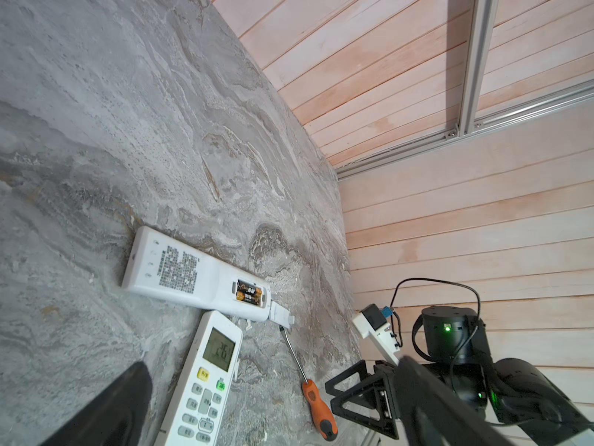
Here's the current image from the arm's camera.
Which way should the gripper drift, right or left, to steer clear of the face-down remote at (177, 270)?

right

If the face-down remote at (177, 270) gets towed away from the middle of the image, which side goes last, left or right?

right

